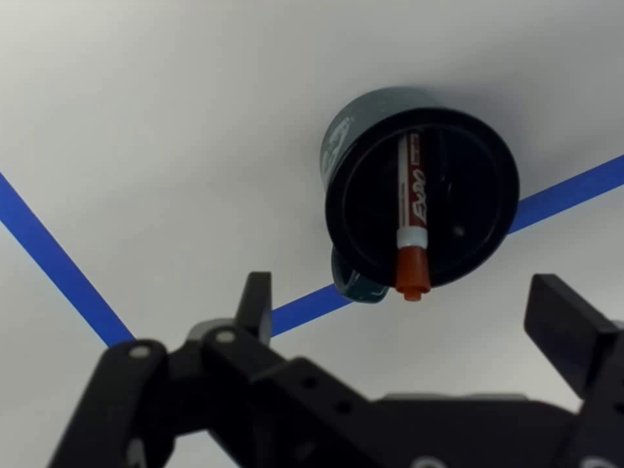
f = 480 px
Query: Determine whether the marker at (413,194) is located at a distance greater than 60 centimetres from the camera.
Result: No.
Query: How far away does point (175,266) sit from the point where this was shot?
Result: It's roughly 36.2 centimetres from the lens.
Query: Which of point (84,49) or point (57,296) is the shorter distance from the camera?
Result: It looks like point (84,49) is nearer.
